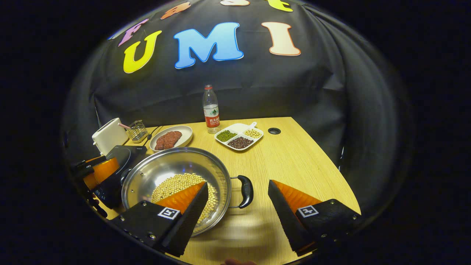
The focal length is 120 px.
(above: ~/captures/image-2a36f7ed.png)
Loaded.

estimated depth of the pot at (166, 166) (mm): 289
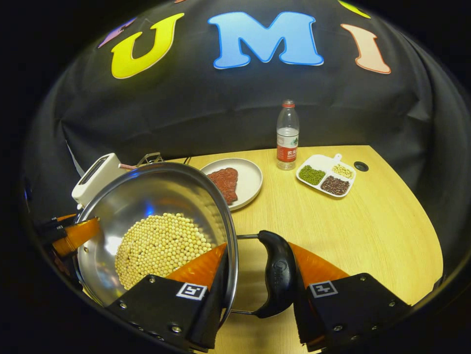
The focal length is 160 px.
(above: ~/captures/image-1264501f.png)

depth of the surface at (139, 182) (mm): 213
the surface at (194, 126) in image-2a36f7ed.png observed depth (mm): 602
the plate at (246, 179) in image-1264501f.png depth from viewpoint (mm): 456
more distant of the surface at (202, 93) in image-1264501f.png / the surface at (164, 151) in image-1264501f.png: surface at (164, 151) in image-1264501f.png
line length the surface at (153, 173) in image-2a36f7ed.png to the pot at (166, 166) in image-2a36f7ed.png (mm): 51
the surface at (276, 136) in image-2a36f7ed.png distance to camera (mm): 440
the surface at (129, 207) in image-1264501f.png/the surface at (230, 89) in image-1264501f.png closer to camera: surface at (129, 207) in image-1264501f.png
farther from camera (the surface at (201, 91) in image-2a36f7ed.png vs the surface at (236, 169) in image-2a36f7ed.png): surface at (201, 91) in image-2a36f7ed.png
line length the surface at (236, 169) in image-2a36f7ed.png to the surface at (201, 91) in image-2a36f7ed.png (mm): 456
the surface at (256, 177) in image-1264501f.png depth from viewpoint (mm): 447
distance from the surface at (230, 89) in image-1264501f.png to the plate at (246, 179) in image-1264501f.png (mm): 328
